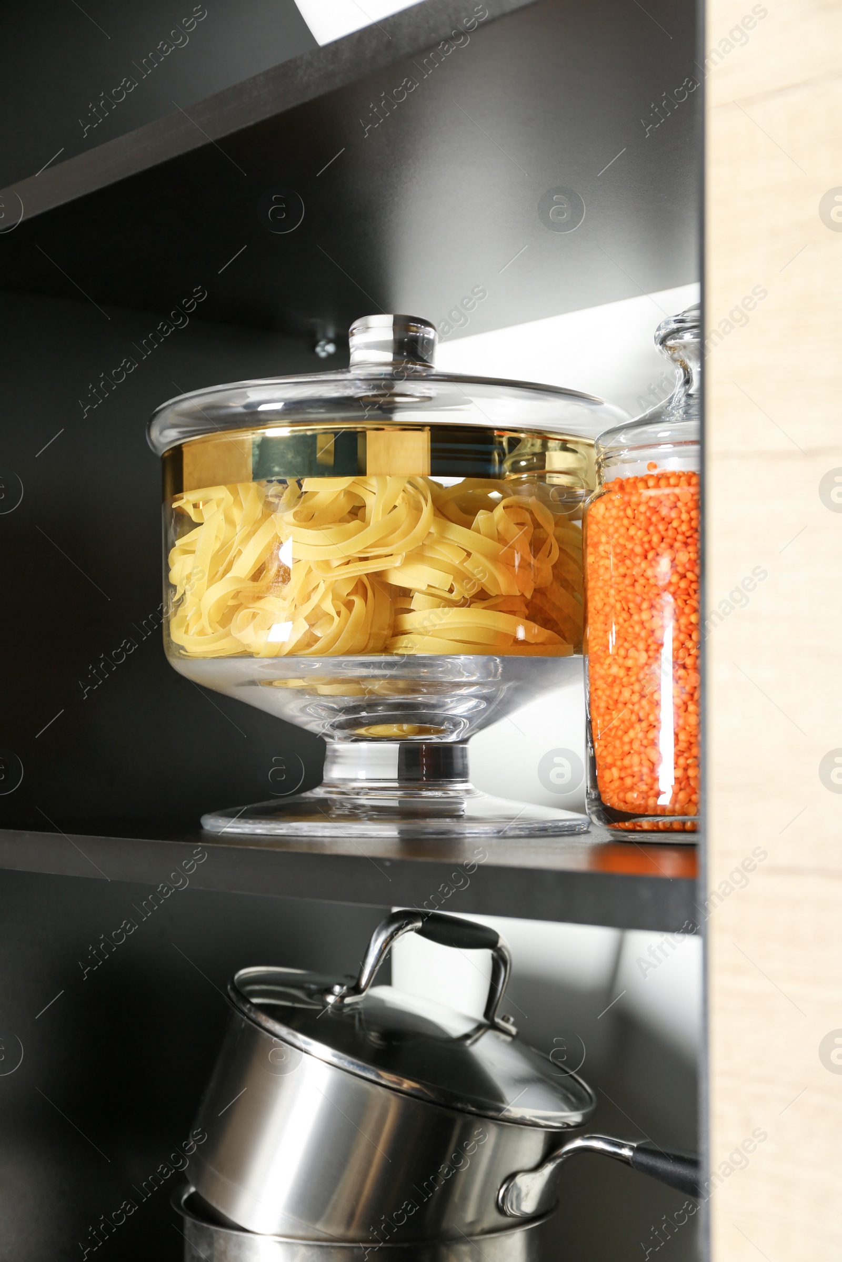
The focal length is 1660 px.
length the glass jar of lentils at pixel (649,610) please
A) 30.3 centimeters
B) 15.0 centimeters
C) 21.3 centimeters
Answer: C
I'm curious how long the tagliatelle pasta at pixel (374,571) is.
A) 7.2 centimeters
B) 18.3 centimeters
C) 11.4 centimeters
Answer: B
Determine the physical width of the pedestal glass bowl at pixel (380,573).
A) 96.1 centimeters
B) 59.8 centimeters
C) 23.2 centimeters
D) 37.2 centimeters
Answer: C
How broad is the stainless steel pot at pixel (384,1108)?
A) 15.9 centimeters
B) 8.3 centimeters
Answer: A
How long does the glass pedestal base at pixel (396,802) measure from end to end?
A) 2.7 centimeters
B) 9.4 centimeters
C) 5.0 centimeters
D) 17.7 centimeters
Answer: D
